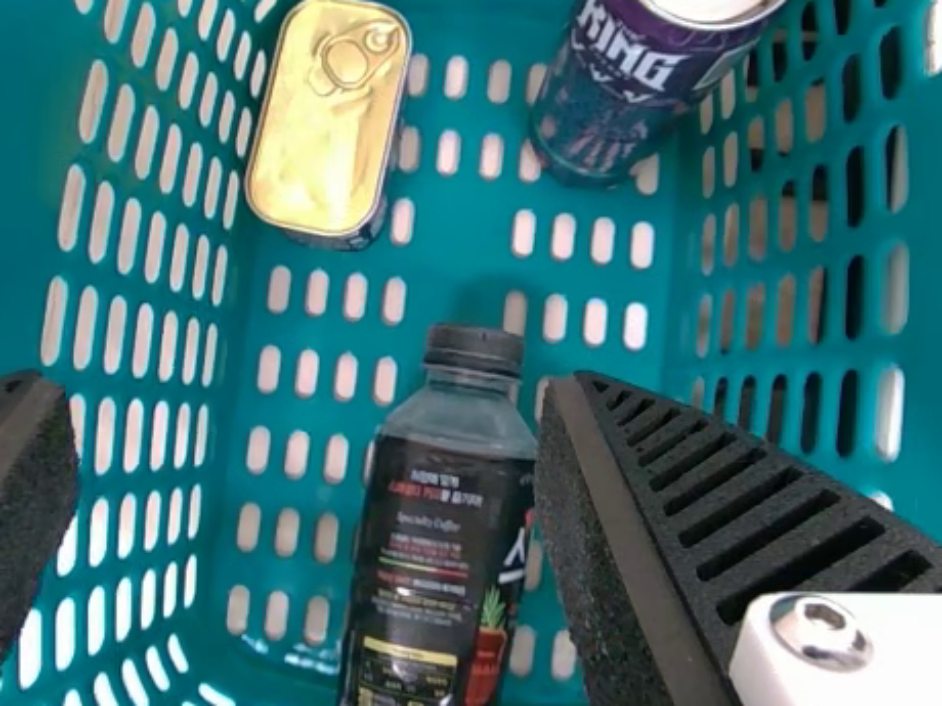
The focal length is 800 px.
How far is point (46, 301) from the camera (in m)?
0.23
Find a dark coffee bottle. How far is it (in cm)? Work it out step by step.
Location: (441, 559)
Edge pixels: (359, 536), (523, 560)
Apparent span = sqrt((523 - 359)^2 + (560 - 536)^2) = 166 px
Real span ≈ 6.1 cm
Distance = focal length * real span / apparent span = 800 * 6.1 / 166 = 29.4 cm
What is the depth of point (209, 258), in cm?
33.4
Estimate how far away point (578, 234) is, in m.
0.37
